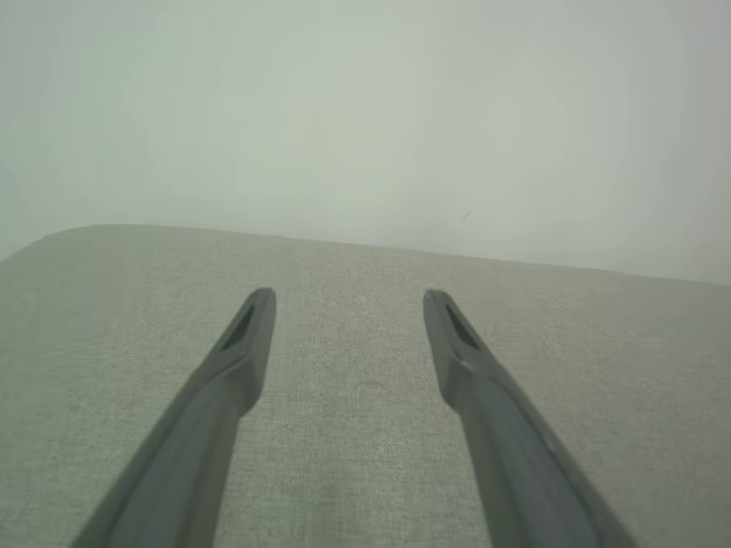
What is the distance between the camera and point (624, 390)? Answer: 28.9 cm
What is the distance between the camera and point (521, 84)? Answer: 58.1 cm
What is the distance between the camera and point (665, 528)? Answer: 20.2 cm
